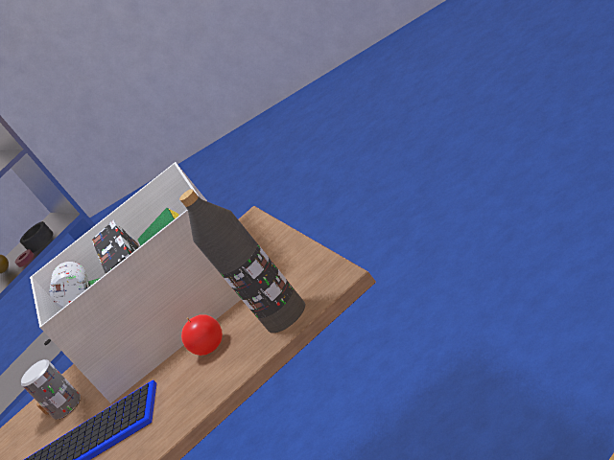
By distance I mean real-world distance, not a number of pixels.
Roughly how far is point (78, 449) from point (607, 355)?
1.314m

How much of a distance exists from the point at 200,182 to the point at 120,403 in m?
3.302

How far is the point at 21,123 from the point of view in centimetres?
612.3

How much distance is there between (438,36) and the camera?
5.404m

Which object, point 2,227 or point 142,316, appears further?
point 2,227

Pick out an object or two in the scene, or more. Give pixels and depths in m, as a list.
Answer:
- jar [67, 283]: 2.653 m
- can [51, 389]: 2.665 m

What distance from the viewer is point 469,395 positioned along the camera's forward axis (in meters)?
3.318

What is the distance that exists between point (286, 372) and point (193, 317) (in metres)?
1.510

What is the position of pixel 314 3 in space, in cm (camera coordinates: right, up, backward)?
(3.2, 100.2, -573.7)

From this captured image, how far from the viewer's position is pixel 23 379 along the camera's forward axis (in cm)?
268.5

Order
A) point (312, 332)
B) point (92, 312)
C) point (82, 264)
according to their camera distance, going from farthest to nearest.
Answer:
point (82, 264)
point (92, 312)
point (312, 332)

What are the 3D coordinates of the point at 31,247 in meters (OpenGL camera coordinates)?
(-0.924, -0.059, -4.353)

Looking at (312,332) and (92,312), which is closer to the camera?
(312,332)

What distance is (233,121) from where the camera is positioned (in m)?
6.054

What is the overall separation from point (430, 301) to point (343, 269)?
138.6 centimetres

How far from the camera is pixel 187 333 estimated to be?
248.2 centimetres

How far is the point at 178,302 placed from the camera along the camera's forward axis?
258.7cm

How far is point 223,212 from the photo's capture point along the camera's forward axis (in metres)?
2.331
